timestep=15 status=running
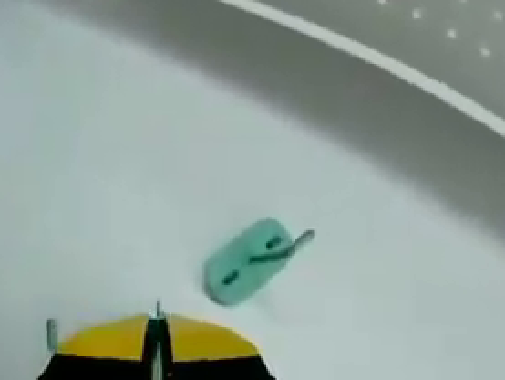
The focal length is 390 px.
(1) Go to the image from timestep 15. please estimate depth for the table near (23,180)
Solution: 19.5 centimetres
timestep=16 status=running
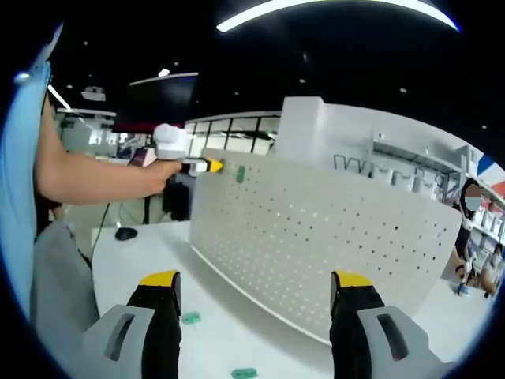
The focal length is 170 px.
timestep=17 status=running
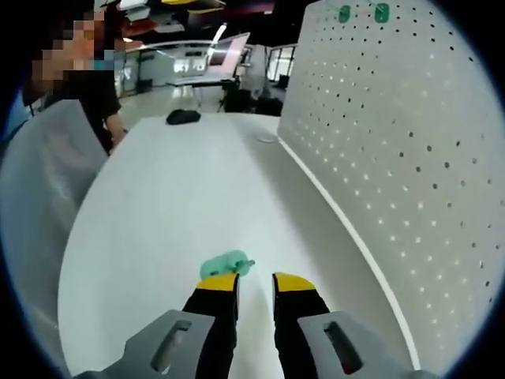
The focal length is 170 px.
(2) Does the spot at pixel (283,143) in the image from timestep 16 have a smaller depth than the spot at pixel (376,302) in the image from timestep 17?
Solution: No
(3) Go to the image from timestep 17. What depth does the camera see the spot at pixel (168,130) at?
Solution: 35.3 centimetres
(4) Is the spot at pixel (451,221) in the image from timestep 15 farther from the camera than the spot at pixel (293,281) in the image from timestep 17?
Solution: Yes
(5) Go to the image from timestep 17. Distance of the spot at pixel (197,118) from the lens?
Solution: 41.2 centimetres
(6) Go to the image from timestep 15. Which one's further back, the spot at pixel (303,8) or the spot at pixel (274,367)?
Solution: The spot at pixel (303,8)
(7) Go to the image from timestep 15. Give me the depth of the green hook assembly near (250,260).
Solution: 17.4 centimetres
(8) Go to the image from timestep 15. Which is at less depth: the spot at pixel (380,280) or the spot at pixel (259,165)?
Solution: The spot at pixel (380,280)
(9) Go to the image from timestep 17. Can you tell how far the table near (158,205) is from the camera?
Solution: 18.3 centimetres
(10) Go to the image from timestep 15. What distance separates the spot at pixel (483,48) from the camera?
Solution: 20.1 centimetres
